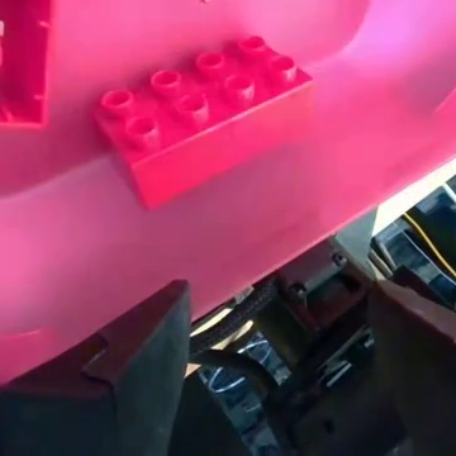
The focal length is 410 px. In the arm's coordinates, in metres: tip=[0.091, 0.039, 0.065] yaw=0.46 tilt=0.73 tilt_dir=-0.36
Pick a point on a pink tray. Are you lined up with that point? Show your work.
Pink tray: at (217, 241)
Where the gripper would land if it went straight down: (209, 201)
Error right in the picture: about -0.004 m
Error up in the picture: about -0.007 m
Picture right, in the arm's axes = (cos(yaw), sin(yaw)) = (cos(0.46), sin(0.46)) = (0.896, 0.444)
Picture up, in the arm's axes = (-sin(yaw), cos(yaw)) = (-0.444, 0.896)
Move = error right * picture right + error up * picture up = -0.004 * (0.896, 0.444) + (-0.007) * (-0.444, 0.896) = (0.000, -0.008) m
New position = tip + move = (0.091, 0.039) + (0.000, -0.008) = (0.091, 0.031) m
Length of the move = sqrt(0.000^2 + (-0.008)^2) = 0.008 m
Lined up (within 0.02 m)? 0.008 < 0.02, so yes
